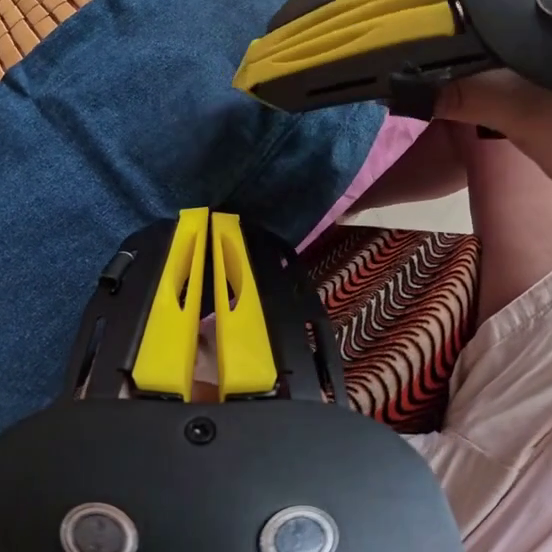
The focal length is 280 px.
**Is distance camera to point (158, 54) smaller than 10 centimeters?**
no

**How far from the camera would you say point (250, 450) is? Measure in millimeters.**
53 millimeters

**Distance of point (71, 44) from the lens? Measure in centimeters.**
15.5 centimeters

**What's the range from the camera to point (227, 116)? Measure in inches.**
7.8 inches

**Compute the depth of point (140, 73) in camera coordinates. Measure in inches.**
7.1 inches

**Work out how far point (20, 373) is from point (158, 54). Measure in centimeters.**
31.2 centimeters

